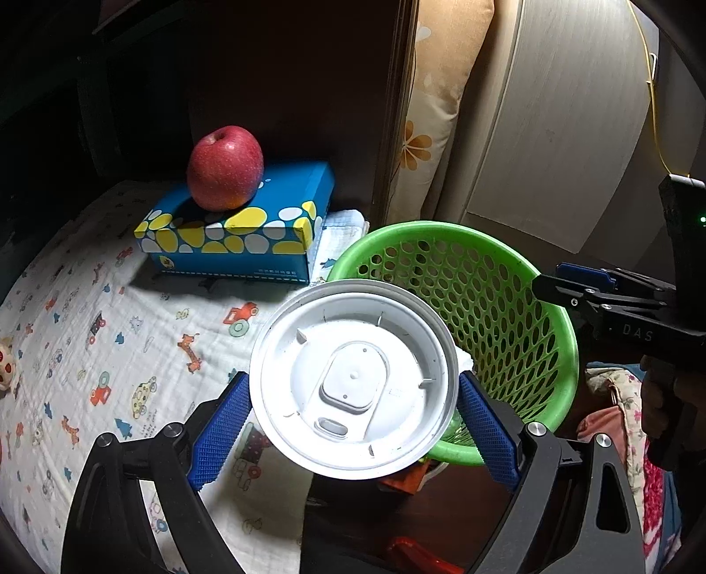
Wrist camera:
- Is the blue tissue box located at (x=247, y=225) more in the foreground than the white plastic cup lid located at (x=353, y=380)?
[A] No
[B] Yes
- A
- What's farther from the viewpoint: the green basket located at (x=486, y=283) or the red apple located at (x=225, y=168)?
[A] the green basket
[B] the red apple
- A
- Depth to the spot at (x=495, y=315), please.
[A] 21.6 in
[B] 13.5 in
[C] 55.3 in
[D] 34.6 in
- B
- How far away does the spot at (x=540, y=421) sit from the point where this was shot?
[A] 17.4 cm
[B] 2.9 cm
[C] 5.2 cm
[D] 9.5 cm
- A
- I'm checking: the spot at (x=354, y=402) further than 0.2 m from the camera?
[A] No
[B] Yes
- A
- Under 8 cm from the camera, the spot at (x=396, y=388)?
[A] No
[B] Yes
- A
